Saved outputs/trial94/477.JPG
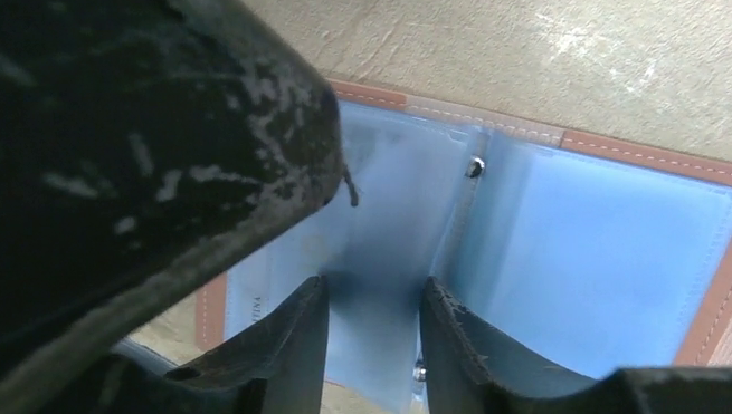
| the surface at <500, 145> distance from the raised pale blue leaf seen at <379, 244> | 1.8 inches |
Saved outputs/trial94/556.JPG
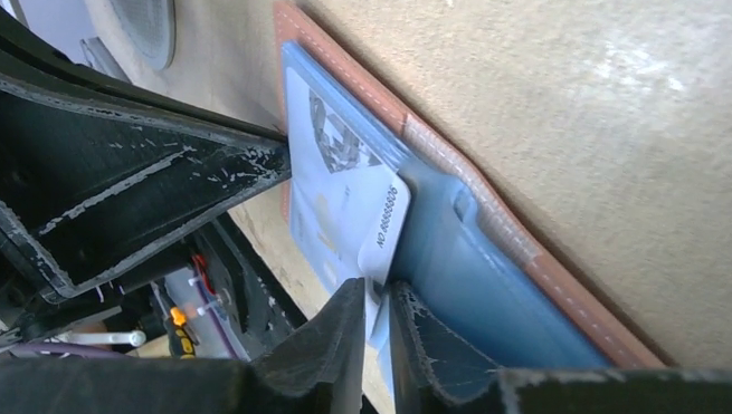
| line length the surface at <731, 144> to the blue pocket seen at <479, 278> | 2.4 inches |
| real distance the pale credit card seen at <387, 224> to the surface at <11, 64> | 4.5 inches |
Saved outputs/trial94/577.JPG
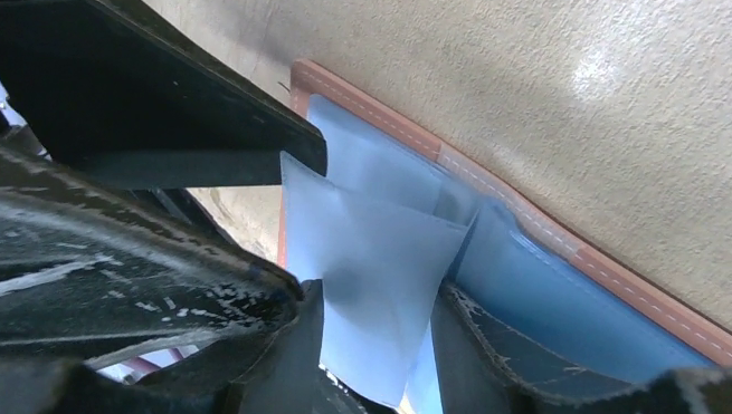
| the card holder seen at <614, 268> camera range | 4.2 inches |
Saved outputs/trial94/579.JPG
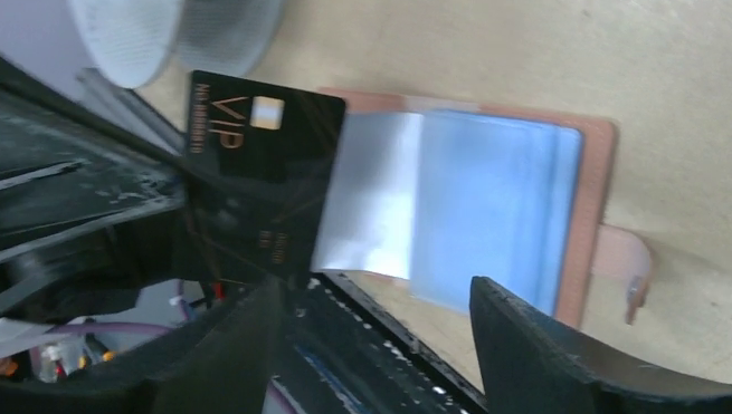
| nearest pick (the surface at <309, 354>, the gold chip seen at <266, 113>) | the gold chip seen at <266, 113> |
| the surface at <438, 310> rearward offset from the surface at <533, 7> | 2.7 inches |
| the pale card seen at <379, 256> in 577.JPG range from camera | 5.1 inches |
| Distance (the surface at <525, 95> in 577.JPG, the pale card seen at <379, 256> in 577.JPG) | 2.2 inches |
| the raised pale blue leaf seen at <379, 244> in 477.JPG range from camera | 5.7 inches |
